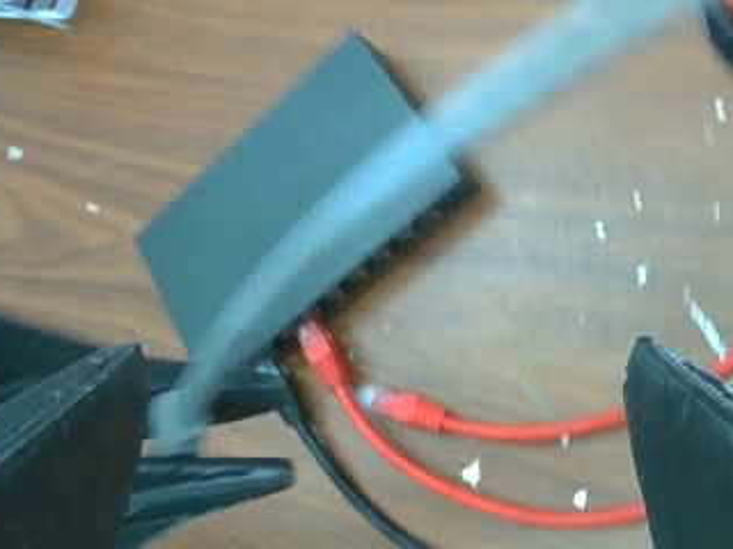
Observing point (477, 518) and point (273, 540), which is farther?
point (273, 540)

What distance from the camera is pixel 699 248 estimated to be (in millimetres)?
349

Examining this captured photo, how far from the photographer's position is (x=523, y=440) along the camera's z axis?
1.201 ft

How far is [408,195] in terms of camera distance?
39.2cm

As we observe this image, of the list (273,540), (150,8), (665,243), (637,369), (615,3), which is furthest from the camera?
(150,8)

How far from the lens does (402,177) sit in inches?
15.61

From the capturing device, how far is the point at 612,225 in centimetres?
36.9

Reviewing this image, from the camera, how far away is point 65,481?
114mm

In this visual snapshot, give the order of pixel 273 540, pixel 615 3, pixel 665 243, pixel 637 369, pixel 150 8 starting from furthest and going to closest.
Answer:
pixel 150 8 > pixel 273 540 > pixel 615 3 > pixel 665 243 > pixel 637 369

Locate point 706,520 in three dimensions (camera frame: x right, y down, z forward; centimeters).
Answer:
(4.2, 3.0, 11.0)

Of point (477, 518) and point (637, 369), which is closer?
point (637, 369)

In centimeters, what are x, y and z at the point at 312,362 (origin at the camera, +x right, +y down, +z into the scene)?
(-2.4, 4.0, 41.1)

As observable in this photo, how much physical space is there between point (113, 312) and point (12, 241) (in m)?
0.106

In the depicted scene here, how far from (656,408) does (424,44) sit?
1.086ft

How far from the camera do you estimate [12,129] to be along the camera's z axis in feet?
1.918

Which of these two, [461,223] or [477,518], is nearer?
[477,518]

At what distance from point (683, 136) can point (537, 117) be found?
65 mm

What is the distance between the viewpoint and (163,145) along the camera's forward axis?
20.13 inches

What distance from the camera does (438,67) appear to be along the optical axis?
0.428 m

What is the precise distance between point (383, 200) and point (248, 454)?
14.1 centimetres

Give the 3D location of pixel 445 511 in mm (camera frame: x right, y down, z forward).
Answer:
(33, 100, 381)

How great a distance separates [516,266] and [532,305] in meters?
0.019
